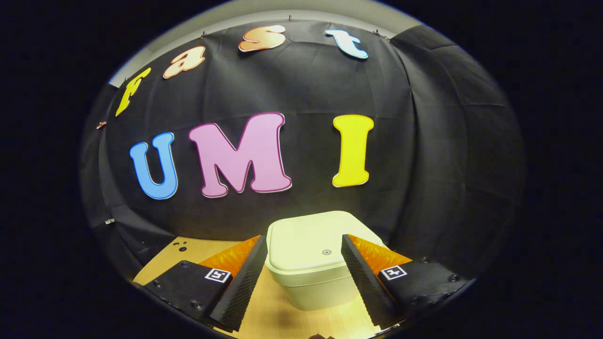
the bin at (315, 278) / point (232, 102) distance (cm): 58.7
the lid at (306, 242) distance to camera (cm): 26.1
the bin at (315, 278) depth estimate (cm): 19.2
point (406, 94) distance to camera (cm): 48.1
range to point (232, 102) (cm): 42.6
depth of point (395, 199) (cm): 63.3
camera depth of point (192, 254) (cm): 51.1
